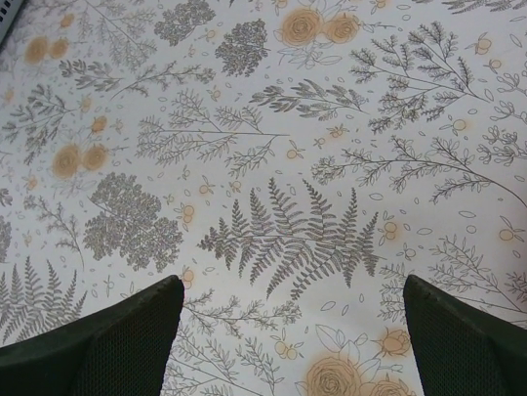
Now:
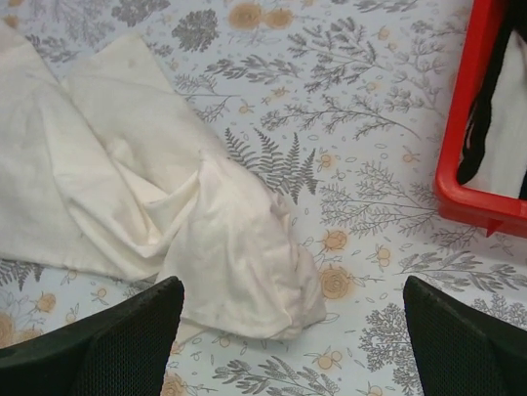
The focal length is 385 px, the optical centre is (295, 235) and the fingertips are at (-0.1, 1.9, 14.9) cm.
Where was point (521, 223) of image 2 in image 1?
out of view
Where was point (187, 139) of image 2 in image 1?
[226, 192]
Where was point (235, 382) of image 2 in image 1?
out of view
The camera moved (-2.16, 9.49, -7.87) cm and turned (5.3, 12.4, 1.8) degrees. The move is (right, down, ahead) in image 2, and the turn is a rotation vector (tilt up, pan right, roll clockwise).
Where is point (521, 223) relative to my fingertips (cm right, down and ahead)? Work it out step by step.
In image 1: out of view, so can't triangulate
Depth ≈ 26.6 cm
Right of the camera ≈ 15.8 cm
Down from the camera ≈ -0.8 cm
Offset = (right, down, depth) - fingertips = (15.8, -0.8, 26.6) - (-0.1, 1.9, 14.9) = (15.9, -2.7, 11.7) cm
Between the fingers? no
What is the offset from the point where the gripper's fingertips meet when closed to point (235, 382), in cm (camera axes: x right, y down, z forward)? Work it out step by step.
In image 1: out of view, so can't triangulate
Depth ≈ 32.5 cm
Right of the camera = (x - centre x) · depth / focal length = (235 - 295) · 32.5 / 385 = -5.1 cm
Down from the camera = (y - centre y) · depth / focal length = (382 - 235) · 32.5 / 385 = 12.4 cm
Offset = (right, down, depth) - fingertips = (-5.1, 12.4, 32.5) - (-0.1, 1.9, 14.9) = (-5.0, 10.5, 17.6) cm
Between the fingers? no
